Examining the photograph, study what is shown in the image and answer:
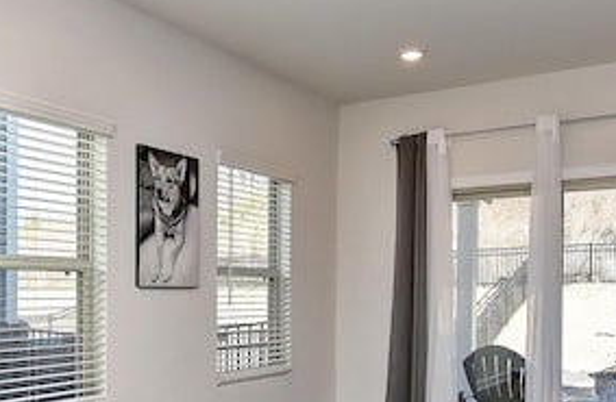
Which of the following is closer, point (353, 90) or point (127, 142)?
point (127, 142)

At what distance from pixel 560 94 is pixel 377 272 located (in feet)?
5.90

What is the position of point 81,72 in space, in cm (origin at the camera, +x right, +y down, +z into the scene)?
(-113, -63, 361)

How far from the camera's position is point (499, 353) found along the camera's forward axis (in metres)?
5.40

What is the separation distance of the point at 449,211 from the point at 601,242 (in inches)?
40.8

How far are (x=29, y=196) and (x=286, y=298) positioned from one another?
7.92ft

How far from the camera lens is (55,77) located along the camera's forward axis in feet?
11.3

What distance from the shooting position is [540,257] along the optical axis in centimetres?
520

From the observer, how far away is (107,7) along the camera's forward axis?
3821mm

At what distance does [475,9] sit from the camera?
4196 mm

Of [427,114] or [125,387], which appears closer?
[125,387]

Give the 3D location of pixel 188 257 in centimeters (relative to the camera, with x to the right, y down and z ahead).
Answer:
(-71, 34, 422)

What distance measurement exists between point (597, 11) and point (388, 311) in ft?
8.36

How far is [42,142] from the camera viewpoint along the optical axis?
339 cm

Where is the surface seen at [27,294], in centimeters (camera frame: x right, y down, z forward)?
(-132, 43, 324)

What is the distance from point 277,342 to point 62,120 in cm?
247

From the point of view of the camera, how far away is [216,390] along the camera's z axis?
4410mm

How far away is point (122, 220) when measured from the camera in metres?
3.77

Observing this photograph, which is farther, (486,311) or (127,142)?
(486,311)

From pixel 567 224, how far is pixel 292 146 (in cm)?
201

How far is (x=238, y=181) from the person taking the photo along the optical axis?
486 cm

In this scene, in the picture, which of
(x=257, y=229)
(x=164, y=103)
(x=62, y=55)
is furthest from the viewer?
(x=257, y=229)

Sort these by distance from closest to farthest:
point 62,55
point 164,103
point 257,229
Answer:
point 62,55, point 164,103, point 257,229
